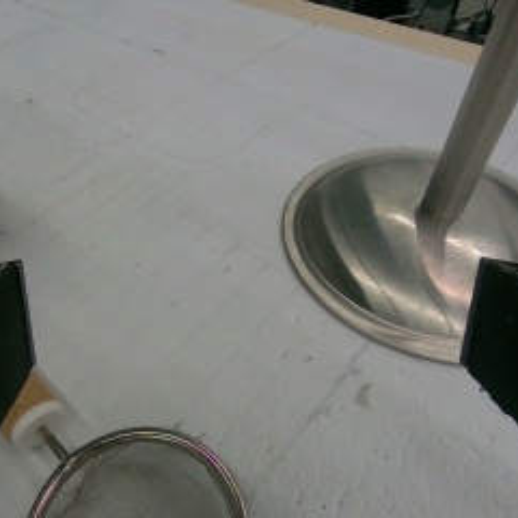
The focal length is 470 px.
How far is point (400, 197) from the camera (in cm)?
24.8
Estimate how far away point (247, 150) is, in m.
0.30
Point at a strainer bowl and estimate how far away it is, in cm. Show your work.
Location: (139, 475)
Endpoints: (55, 472), (229, 472)
Apparent size = 229 − 55 = 174 px
Real size ≈ 6.2 cm
Distance = focal length × real size ÷ apparent size = 470 × 6.2 ÷ 174 = 16.7 cm
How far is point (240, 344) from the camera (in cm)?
20.0
